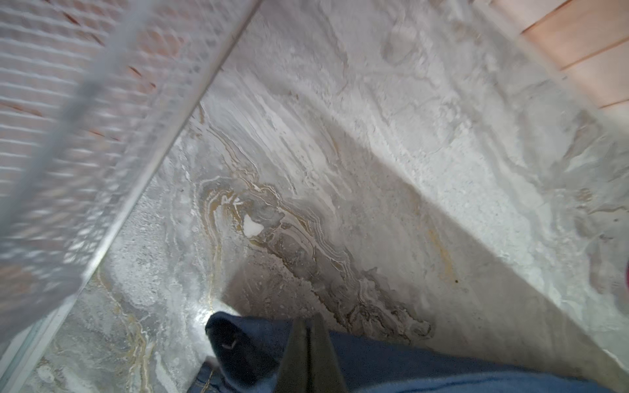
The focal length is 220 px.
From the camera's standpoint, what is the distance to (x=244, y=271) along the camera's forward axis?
21.7 cm

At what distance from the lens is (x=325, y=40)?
210 mm

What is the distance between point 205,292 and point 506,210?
12.78 inches

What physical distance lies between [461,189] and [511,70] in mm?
126

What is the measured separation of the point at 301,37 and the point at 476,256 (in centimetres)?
27.7

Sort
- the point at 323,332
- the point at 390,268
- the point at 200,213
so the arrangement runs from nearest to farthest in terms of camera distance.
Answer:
1. the point at 323,332
2. the point at 200,213
3. the point at 390,268

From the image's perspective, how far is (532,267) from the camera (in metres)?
0.246

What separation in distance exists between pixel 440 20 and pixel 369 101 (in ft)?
0.343

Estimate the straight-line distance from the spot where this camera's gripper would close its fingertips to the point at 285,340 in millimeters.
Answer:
111

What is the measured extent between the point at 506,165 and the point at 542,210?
2.56 inches

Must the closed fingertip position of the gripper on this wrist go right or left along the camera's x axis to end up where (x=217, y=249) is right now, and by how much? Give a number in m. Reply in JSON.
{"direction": "left", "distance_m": 0.088}

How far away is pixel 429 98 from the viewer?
0.730 feet

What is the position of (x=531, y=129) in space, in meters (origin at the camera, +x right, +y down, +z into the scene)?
(0.238, -0.071, 0.235)

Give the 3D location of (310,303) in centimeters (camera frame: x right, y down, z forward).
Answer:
(0.2, 9.8, 22.5)

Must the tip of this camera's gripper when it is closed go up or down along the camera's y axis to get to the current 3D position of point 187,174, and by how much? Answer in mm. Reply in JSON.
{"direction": "up", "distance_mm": 74}

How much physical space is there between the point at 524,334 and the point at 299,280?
0.875ft

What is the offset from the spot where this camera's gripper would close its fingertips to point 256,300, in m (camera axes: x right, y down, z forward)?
(-0.052, 0.043, 0.125)

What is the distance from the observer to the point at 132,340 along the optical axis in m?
0.212

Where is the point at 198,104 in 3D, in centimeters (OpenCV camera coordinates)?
(-10.2, -8.4, 20.4)

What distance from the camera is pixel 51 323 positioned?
0.677 feet

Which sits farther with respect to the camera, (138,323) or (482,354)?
(482,354)

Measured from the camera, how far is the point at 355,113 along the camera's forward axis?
217mm

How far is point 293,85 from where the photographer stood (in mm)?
210

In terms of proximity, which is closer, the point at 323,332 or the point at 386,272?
the point at 323,332

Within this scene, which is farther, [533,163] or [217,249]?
[533,163]

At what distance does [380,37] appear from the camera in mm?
214

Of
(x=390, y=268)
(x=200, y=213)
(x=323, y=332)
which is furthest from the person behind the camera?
(x=390, y=268)
